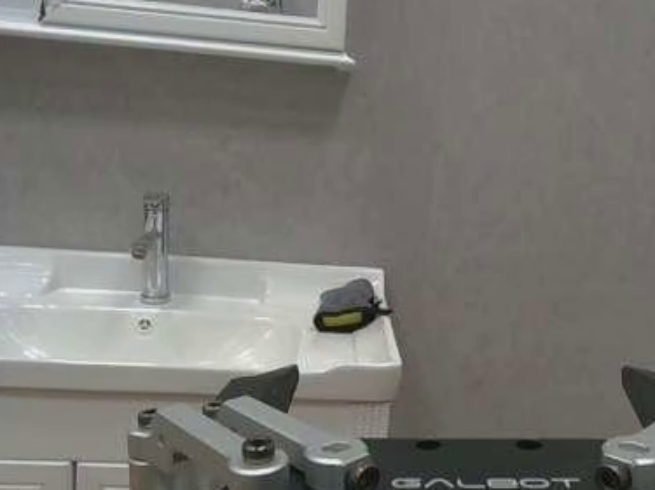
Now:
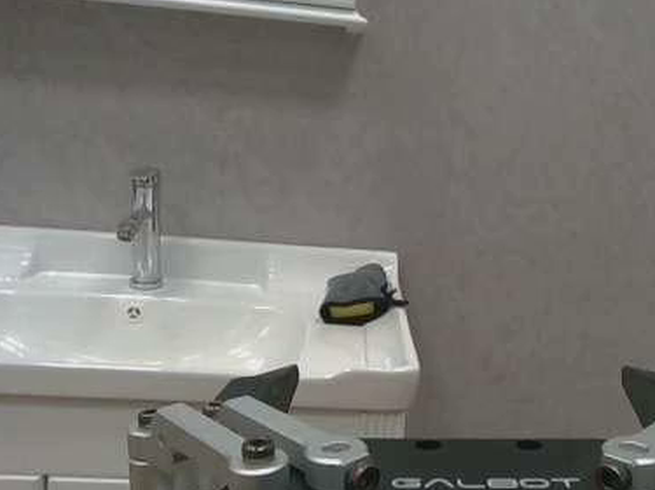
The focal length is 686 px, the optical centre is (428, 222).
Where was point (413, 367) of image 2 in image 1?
[397, 363]
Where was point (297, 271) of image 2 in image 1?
[292, 286]
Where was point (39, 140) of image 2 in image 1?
[58, 169]
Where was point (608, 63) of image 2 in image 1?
[572, 96]
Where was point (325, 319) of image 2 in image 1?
[319, 328]
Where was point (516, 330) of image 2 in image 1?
[492, 339]
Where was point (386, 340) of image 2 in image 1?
[374, 344]
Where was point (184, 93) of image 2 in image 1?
[190, 126]
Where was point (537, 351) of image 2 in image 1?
[512, 358]
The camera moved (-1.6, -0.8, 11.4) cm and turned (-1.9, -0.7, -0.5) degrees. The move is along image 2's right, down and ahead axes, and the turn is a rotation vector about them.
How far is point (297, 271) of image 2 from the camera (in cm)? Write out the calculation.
Match in image 1: (292, 286)
Lens distortion: small
Corrected for the turn = (292, 286) rotated by (1.9, 0.7, 0.5) degrees = (301, 262)
Shift in y = 262 - 271 = -9 px, too small to triangulate
Depth by eye: about 106.5 cm
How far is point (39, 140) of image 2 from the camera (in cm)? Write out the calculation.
Match in image 1: (58, 169)
Lens distortion: small
Corrected for the turn = (58, 169) rotated by (1.9, 0.7, 0.5) degrees = (68, 143)
Shift in x = 68 - 39 = 29 px
Pixels from centre = 68 - 428 = -360 px
Depth = (focal length * move right - pixels from centre * move ahead) / shift = (686 * (-1.6) - (-360) * 11.4) / 29 = (-1097.6 - (-4104)) / 29 = 3006.4 / 29 = 103.7 cm
